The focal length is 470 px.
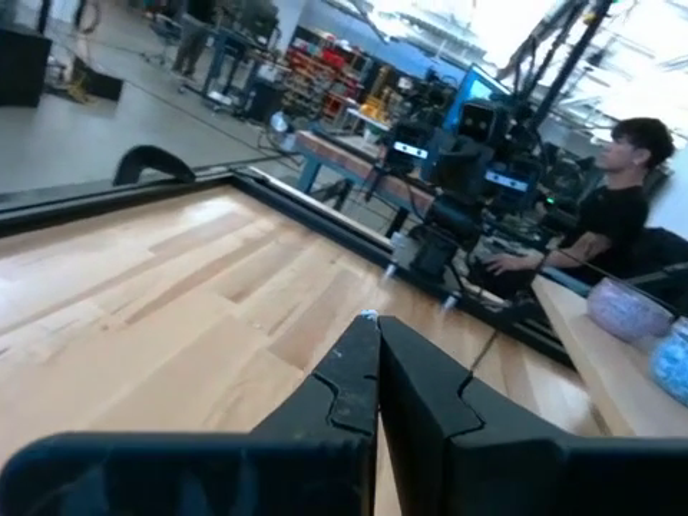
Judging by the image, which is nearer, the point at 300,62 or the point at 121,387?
the point at 121,387

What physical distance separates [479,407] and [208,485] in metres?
0.041

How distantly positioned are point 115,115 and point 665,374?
376.0 cm

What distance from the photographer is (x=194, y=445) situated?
3.5 cm

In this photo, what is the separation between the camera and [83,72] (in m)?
3.480

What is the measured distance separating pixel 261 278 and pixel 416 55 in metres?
4.285

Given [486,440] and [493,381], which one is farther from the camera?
[493,381]

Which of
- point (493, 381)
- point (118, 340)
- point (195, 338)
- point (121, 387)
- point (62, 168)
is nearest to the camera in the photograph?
point (121, 387)

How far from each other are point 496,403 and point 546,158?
58.8 centimetres

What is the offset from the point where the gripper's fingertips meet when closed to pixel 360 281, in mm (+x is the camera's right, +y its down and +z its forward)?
(18, 16, 606)

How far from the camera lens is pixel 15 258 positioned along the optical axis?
1.284 ft

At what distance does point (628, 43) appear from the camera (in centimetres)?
419.4

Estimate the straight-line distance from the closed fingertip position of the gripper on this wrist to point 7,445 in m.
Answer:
0.256

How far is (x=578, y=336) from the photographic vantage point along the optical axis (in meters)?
0.371

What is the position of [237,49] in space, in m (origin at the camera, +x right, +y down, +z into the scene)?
(-1.077, -2.096, 4.628)

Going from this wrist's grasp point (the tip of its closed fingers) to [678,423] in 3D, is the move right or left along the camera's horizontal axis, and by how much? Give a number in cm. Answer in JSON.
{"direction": "right", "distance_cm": 19.7}

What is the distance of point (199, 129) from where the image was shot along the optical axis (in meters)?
4.041

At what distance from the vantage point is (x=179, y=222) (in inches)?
24.04

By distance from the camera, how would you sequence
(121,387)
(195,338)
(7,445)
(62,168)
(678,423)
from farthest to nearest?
(62,168), (195,338), (121,387), (678,423), (7,445)

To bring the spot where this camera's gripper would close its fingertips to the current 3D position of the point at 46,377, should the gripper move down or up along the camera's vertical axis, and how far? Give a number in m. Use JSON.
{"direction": "down", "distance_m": 0.060}

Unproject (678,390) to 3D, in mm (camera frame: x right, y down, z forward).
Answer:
(234, 93, 328)

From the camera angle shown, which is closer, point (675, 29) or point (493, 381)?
point (493, 381)

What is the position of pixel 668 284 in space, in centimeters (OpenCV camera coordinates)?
(49.2, 4.0, 71.3)

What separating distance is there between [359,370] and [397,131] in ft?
1.900

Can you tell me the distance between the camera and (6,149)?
7.360 ft

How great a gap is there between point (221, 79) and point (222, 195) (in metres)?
4.419

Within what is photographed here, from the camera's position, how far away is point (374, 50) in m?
4.415
